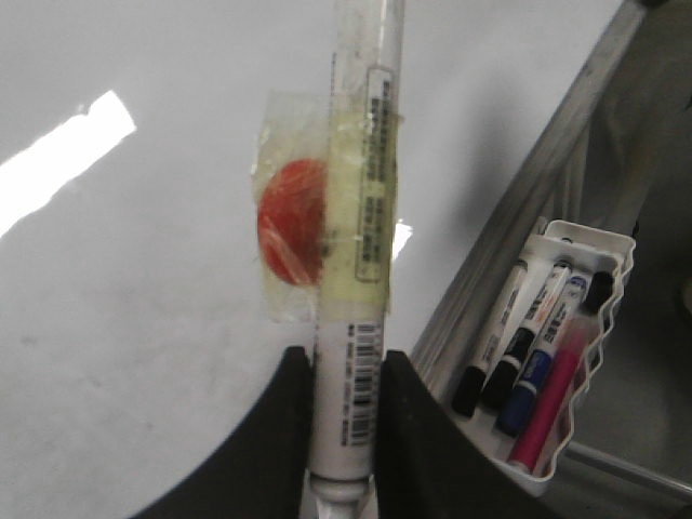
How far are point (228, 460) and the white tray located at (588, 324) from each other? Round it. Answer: Approximately 39 centimeters.
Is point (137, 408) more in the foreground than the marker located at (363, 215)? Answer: No.
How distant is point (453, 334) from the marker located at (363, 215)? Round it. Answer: The distance is about 13 centimeters.
